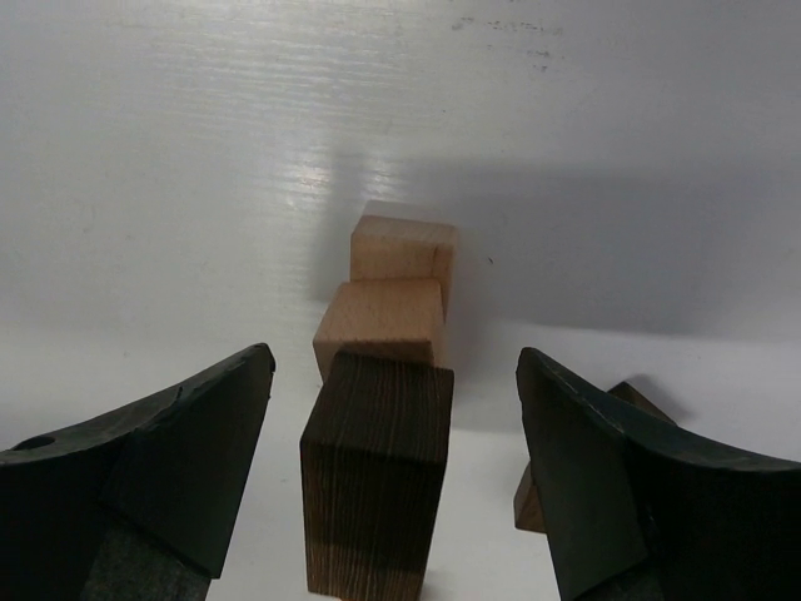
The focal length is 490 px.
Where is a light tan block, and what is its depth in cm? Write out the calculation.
Location: (379, 318)
Endpoints: (317, 332), (442, 319)
Size in pixels = √((442 - 317)² + (332 - 319)²) = 126 px
Physical size ≈ 3.2 cm
Depth = focal length × physical size / size in pixels = 490 × 3.2 / 126 = 12.4 cm
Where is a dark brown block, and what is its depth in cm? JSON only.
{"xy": [527, 500], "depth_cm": 19.4}
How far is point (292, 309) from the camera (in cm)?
17.3
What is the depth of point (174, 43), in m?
0.130
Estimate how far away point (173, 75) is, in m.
0.135
